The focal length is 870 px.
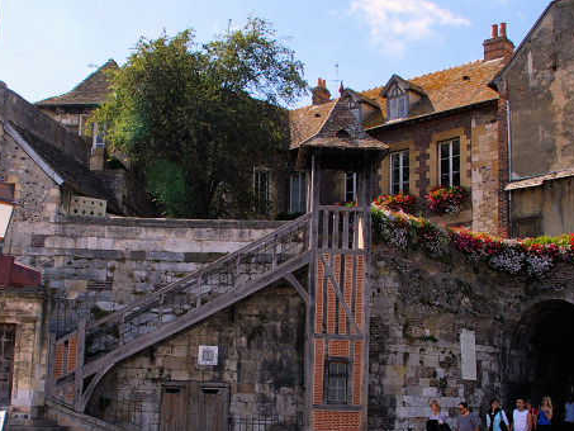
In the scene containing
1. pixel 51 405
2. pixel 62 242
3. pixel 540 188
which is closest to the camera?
pixel 51 405

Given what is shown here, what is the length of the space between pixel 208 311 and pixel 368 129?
11919 millimetres

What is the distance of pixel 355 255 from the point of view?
53.1ft

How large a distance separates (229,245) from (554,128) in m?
9.14

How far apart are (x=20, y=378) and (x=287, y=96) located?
1153 centimetres

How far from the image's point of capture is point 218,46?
23359mm

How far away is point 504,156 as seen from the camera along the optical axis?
22.3 meters

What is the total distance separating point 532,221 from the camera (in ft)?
70.7

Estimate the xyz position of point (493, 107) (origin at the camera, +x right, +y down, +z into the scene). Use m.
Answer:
(5.57, -2.92, 23.26)

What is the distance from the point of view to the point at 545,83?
72.1ft

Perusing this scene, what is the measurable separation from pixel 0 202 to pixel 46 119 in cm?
1239

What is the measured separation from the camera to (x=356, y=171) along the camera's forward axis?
1676 centimetres

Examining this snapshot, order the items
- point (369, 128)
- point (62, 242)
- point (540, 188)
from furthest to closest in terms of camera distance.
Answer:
1. point (369, 128)
2. point (540, 188)
3. point (62, 242)

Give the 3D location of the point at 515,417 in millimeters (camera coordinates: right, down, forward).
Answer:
(3893, 3449, 14799)

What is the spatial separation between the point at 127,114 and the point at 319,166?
295 inches

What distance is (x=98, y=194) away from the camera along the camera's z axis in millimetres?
20835

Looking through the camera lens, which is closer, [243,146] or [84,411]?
[84,411]

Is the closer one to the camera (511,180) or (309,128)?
(511,180)

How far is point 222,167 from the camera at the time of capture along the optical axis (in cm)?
2227

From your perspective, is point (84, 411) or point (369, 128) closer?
point (84, 411)

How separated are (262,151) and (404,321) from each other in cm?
820

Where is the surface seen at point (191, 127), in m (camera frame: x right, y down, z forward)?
(-2.38, -2.21, 21.86)

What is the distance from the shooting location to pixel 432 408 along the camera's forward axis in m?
16.0
